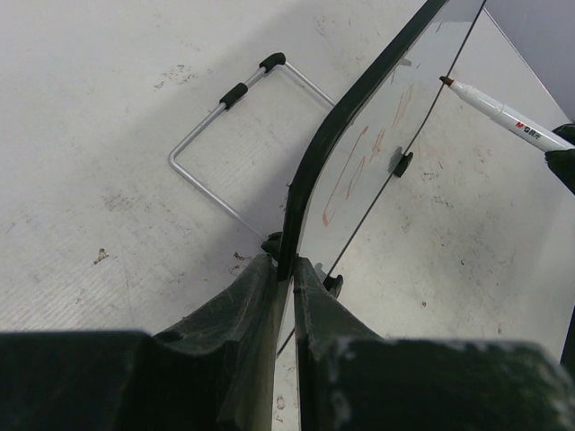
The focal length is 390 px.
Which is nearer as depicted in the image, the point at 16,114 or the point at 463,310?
the point at 16,114

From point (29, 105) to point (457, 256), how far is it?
0.400 meters

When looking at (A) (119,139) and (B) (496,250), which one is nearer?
(A) (119,139)

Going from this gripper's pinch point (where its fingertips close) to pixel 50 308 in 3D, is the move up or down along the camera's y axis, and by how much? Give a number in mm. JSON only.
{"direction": "down", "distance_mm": 37}

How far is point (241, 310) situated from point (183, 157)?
0.754ft

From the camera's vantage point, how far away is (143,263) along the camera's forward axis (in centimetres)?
26.3

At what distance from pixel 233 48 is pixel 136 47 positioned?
0.277 feet

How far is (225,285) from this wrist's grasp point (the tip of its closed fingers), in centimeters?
14.6

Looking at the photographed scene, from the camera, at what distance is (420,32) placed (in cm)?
13.5

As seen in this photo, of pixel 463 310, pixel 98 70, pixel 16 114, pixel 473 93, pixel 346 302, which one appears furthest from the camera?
pixel 463 310

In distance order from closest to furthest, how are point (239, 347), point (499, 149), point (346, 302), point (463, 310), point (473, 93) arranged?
point (239, 347)
point (473, 93)
point (346, 302)
point (463, 310)
point (499, 149)

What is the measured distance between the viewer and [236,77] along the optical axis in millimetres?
344

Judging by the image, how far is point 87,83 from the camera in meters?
0.282

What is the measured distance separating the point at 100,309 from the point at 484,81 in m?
0.553

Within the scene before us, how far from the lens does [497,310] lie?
413 millimetres

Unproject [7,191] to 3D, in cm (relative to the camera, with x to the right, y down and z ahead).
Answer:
(-17.1, -1.5, 24.0)

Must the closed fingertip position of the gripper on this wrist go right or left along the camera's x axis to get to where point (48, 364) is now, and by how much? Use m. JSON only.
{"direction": "left", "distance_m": 0.019}

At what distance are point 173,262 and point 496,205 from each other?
1.285ft

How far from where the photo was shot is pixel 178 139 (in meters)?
0.302

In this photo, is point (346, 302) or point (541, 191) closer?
point (346, 302)

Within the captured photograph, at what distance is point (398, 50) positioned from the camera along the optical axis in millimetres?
125

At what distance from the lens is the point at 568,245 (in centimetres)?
51.8

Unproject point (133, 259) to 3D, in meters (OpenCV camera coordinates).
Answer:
(-0.103, 0.029, 0.261)

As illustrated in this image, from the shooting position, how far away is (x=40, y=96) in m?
0.265

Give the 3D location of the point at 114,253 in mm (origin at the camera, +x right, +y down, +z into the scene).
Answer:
(-113, 25, 257)

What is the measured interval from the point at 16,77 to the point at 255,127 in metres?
0.172

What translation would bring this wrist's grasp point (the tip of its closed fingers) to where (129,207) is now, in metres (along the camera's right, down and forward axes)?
(-0.107, -0.024, 0.121)
